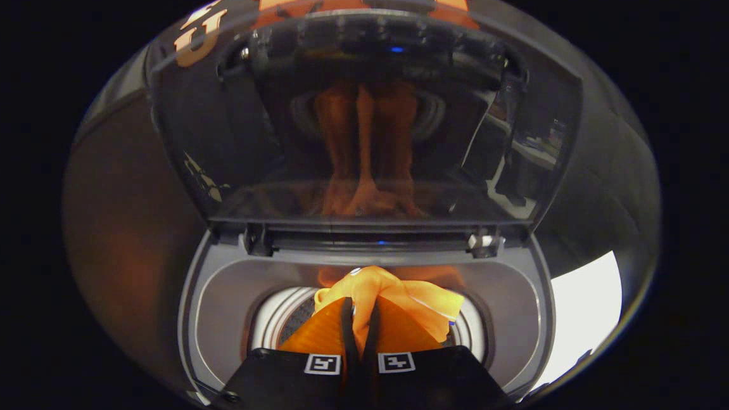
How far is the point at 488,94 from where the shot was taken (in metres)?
0.108

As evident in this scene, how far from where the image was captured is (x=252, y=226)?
19.2cm

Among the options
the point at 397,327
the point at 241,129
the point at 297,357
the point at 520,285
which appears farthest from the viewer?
the point at 520,285

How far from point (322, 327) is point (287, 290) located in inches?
5.37

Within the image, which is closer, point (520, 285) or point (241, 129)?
point (241, 129)

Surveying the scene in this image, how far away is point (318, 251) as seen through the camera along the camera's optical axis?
192 millimetres

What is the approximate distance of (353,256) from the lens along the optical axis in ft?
0.609

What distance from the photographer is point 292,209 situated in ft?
0.603

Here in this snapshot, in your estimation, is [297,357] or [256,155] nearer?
[297,357]

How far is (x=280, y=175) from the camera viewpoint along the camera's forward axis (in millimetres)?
161

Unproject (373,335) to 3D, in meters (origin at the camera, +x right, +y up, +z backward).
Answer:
(0.005, -0.077, -0.087)

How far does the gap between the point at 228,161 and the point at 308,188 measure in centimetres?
7.9

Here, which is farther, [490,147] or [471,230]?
[471,230]

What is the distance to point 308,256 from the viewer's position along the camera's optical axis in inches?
7.34

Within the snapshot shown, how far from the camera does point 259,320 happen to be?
0.591ft

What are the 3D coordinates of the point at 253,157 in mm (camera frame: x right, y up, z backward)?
(-90, 46, -149)

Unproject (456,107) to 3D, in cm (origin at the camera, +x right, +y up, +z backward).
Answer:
(6.4, 7.9, -11.9)

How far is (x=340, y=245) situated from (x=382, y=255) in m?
0.043

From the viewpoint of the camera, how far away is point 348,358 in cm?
6.7

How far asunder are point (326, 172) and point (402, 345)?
0.144 metres

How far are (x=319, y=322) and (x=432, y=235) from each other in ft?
0.472

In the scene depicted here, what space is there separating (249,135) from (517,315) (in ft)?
1.036

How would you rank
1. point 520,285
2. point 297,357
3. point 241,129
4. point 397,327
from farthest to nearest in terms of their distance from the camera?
point 520,285 → point 241,129 → point 397,327 → point 297,357
